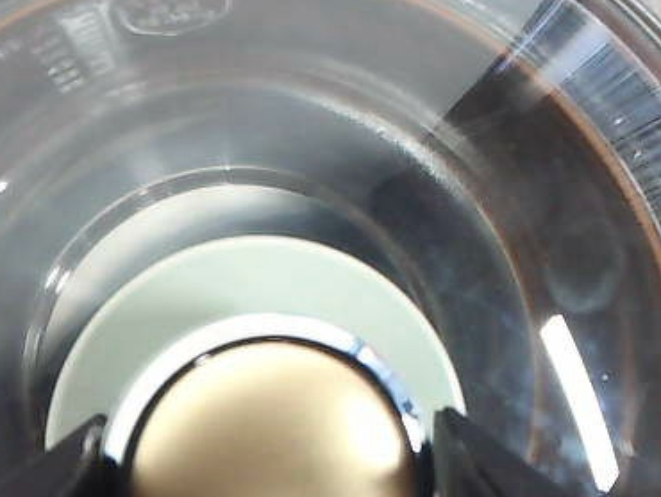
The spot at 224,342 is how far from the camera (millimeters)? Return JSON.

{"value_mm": 113}

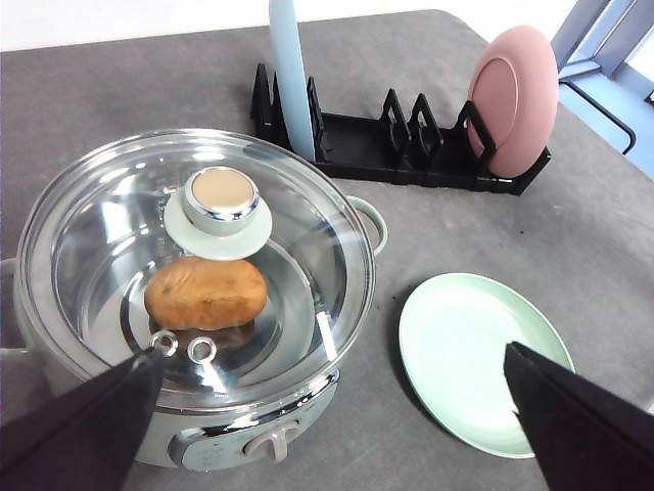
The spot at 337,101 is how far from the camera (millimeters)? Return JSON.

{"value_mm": 737}

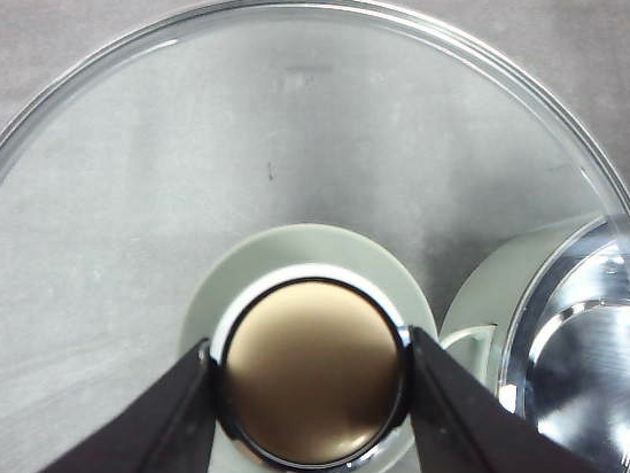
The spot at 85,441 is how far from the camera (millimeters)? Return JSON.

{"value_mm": 83}

